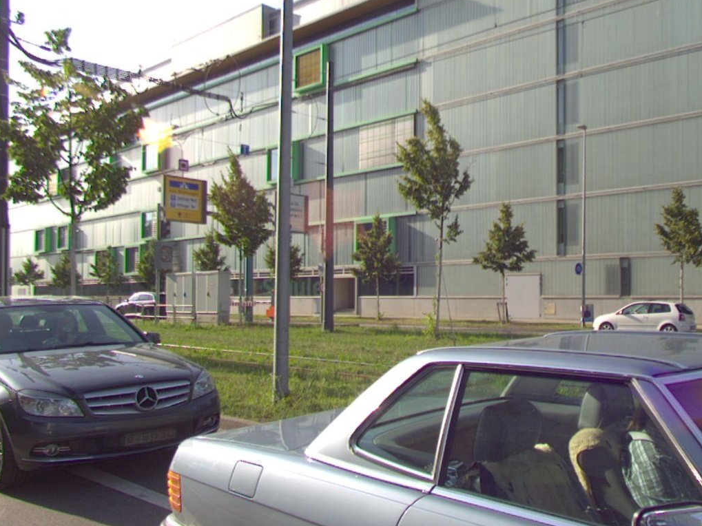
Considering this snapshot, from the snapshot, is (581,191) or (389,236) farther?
(389,236)

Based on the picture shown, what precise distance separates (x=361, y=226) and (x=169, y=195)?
18733 mm

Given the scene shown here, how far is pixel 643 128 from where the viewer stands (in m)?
37.3

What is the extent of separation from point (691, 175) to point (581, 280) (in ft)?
27.5

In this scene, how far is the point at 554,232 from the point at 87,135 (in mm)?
33087

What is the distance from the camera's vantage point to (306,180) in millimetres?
58430

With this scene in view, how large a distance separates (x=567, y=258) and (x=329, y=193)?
21.5 meters

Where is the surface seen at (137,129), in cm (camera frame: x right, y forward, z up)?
(-402, 1350, 247)

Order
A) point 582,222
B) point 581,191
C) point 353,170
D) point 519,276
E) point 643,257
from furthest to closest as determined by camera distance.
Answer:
point 353,170 > point 519,276 > point 581,191 > point 643,257 > point 582,222

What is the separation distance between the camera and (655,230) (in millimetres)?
30211

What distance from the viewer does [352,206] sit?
2130 inches

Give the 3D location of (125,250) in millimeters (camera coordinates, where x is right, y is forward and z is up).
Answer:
(-25045, 79648, 1323)

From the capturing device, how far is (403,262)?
50.1 metres

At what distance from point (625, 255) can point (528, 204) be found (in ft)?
23.7

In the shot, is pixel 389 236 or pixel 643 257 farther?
pixel 389 236

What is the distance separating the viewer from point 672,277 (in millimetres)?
35811

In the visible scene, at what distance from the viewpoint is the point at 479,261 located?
38.0 m

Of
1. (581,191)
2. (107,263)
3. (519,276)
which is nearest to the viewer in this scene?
(581,191)

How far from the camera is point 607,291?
3844 cm

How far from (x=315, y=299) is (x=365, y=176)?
1086 cm

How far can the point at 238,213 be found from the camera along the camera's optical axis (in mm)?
27970

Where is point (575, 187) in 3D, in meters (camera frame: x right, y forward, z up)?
(13.48, 40.19, 4.39)

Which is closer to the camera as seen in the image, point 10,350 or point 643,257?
point 10,350
